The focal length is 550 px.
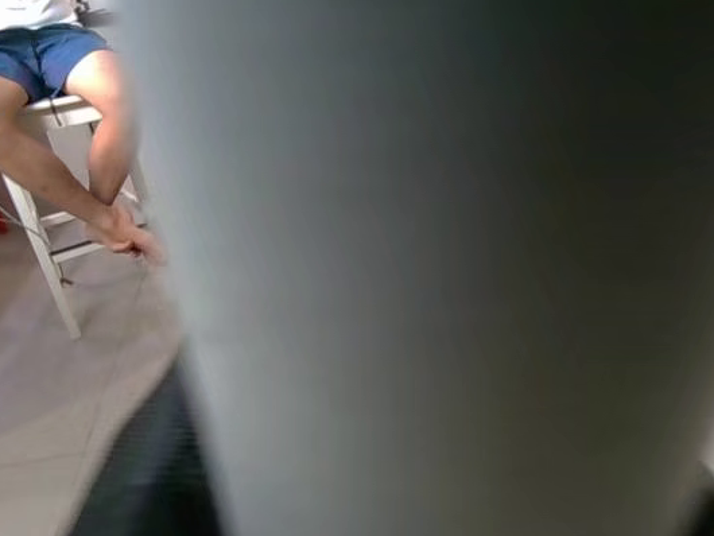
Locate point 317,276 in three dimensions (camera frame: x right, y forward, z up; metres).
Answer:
(-0.005, 0.068, -0.001)

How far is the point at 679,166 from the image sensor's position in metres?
0.06

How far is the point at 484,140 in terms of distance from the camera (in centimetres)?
6.4

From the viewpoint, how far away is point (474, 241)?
6.6 centimetres

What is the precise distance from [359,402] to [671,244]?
4.2 cm

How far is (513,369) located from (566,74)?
35 millimetres

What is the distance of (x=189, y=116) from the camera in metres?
0.06

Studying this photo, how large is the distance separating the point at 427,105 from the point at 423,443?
4.3 cm

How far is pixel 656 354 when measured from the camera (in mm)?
66

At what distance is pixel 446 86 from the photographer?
0.06m

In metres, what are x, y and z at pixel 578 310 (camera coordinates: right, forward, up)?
(0.026, 0.066, -0.005)

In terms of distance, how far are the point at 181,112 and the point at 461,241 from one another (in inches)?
1.40

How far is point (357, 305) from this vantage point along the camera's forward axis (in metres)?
0.07

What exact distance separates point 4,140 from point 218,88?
1222mm

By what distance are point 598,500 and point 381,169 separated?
52 mm

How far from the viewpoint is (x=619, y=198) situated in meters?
0.06

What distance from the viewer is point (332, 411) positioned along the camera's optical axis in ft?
0.24

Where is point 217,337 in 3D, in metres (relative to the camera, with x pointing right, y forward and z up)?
(-0.019, 0.072, -0.009)
